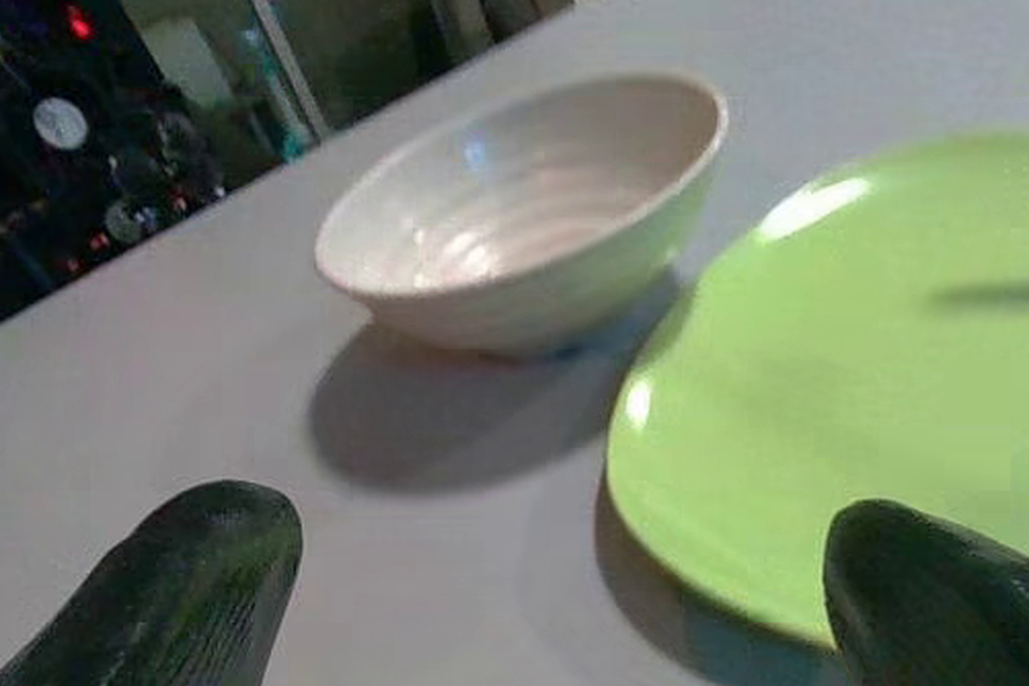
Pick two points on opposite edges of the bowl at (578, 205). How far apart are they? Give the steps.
Actual size ~ 12.4 cm
Edge pixels: (347, 295), (720, 150)
Apparent size = sqrt((720 - 347)**2 + (295 - 150)**2) = 400 px
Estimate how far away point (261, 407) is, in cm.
35.0
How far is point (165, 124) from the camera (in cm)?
76.7
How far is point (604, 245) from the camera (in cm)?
24.0
